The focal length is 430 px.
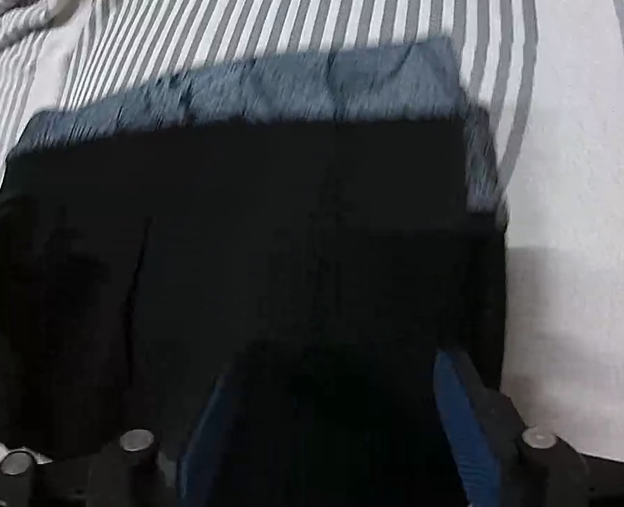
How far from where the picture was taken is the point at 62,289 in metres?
0.17

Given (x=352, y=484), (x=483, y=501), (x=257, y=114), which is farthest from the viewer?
(x=257, y=114)

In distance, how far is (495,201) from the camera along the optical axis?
138 millimetres

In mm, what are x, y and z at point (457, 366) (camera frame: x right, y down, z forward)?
(35, 28, 98)

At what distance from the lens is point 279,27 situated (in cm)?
23.3

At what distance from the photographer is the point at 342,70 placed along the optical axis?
139 mm

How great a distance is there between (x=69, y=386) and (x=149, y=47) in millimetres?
231

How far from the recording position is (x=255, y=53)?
0.23 metres

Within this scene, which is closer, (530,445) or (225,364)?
(530,445)

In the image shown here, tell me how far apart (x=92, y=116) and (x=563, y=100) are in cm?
23.2

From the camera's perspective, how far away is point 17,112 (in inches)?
12.68

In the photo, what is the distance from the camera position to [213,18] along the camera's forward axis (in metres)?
0.25

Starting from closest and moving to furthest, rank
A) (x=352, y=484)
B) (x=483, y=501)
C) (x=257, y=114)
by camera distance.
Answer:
(x=483, y=501) < (x=352, y=484) < (x=257, y=114)

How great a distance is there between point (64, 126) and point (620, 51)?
0.30m

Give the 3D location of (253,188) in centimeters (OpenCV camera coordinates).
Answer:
(-2.0, -2.2, 14.5)

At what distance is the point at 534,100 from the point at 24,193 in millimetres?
265

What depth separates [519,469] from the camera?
0.06 m

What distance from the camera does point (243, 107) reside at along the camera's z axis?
152 millimetres

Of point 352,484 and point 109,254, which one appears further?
point 109,254

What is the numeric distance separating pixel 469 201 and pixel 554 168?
0.277ft

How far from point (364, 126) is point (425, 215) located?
0.04 m

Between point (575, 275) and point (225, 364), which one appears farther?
point (575, 275)

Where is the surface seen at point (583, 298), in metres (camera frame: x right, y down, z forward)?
(0.124, 0.021, 0.168)
